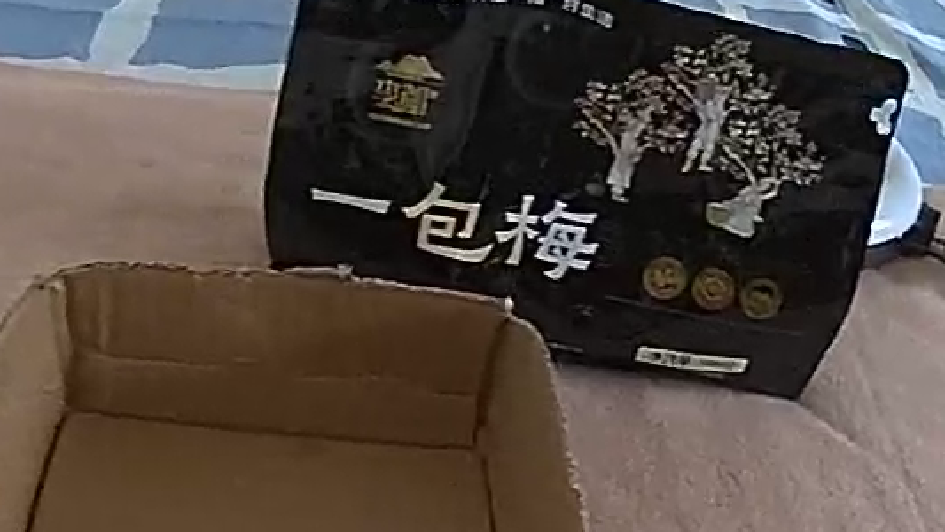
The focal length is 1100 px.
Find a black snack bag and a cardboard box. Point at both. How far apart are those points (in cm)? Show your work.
Black snack bag: at (663, 179), depth ~ 41.9 cm
Cardboard box: at (359, 444), depth ~ 38.2 cm
Offset in the image plane ~ 14.8 cm
Depth offset = 41.9 - 38.2 = 3.7 cm
Total distance = sqrt(offset in the image plane**2 + depth offset**2) = sqrt(14.8**2 + 3.7**2) = 15.3 cm
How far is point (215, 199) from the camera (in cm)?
47.2
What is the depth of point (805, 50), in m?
0.397
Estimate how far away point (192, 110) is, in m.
0.518
